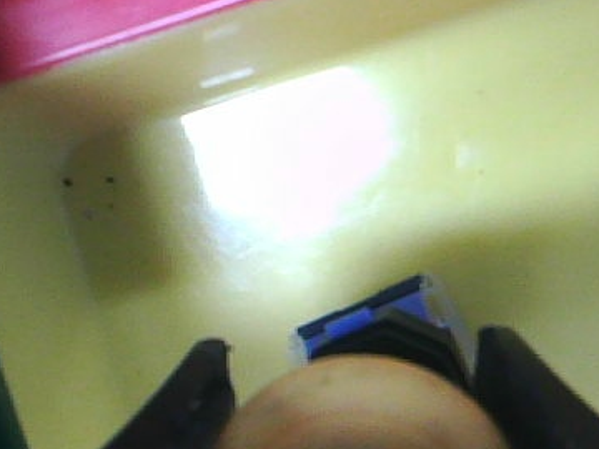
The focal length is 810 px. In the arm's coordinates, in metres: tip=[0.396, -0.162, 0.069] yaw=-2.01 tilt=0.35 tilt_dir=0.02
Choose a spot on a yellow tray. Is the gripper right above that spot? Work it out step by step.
Yellow tray: pixel (598, 110)
Where the gripper would land: (363, 398)
Error right in the image: about 0.040 m
Error up in the image: about 0.041 m
Image right, in the arm's axes = (cos(yaw), sin(yaw)) = (cos(-2.01), sin(-2.01)) = (-0.425, -0.905)
Image up, in the arm's axes = (-sin(yaw), cos(yaw)) = (0.905, -0.425)
Move = error right * image right + error up * image up = 0.040 * (-0.425, -0.905) + 0.041 * (0.905, -0.425) = (0.020, -0.054) m
Goal = tip + move = (0.396, -0.162) + (0.020, -0.054) = (0.416, -0.216) m
Distance to move = sqrt(0.020^2 + (-0.054)^2) = 0.058 m
Lined up (within 0.02 m)? 0.058 >= 0.02, so no
